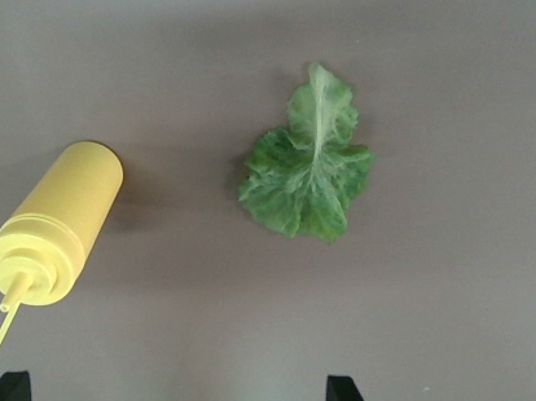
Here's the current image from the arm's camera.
<question>Loading items starting from the right side of the image, is the leaf loaded after or before the yellow squeeze bottle at column 36, row 256?
A. after
B. before</question>
<answer>B.</answer>
<question>Trimming a strip off just one side edge, which side, left or right, would you crop to cut out the yellow squeeze bottle at column 36, row 256 but keep the leaf?
A. left
B. right</question>
<answer>A.</answer>
